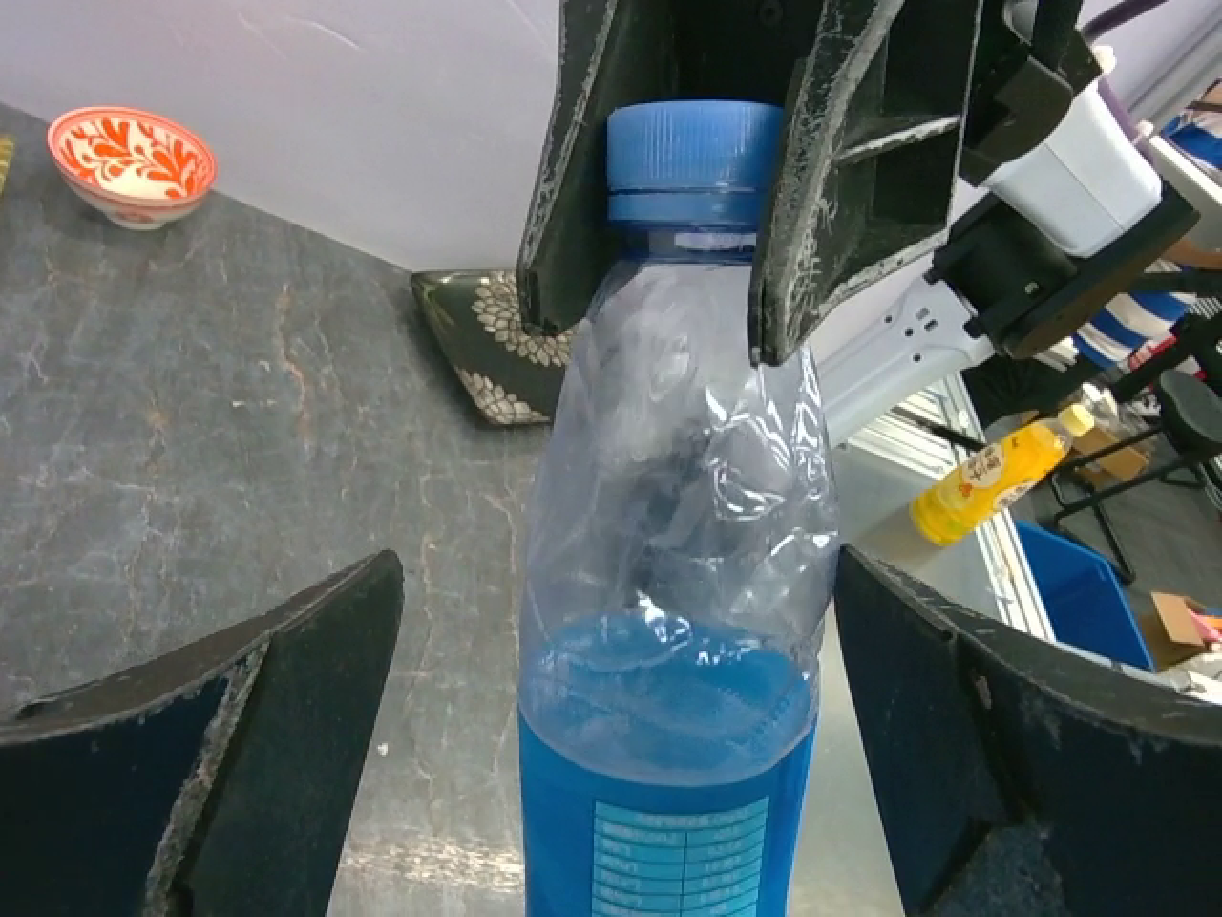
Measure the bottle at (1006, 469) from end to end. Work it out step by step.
Physical size ≈ 22.3 cm
Edges: (918, 530), (1088, 413)
Apparent size = √((1088 − 918)² + (530 − 413)²) = 206 px
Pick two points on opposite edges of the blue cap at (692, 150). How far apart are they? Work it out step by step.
Physical size ≈ 1.9 cm
Edges: (688, 224), (696, 102)
Apparent size = √((696 − 688)² + (224 − 102)²) = 122 px
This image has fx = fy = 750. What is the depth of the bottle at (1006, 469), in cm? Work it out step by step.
Distance from the camera = focal length × physical size ÷ apparent size = 750 × 22.3 ÷ 206 = 81.2 cm
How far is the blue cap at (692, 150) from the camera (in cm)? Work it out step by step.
Distance from the camera = focal length × physical size ÷ apparent size = 750 × 1.9 ÷ 122 = 11.7 cm
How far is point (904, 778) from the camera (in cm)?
11.0
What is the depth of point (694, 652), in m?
0.126
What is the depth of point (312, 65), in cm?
66.0
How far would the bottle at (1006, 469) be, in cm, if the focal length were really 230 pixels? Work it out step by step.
Distance from the camera = focal length × physical size ÷ apparent size = 230 × 22.3 ÷ 206 = 24.9 cm
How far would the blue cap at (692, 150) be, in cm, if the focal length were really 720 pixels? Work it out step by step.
Distance from the camera = focal length × physical size ÷ apparent size = 720 × 1.9 ÷ 122 = 11.2 cm
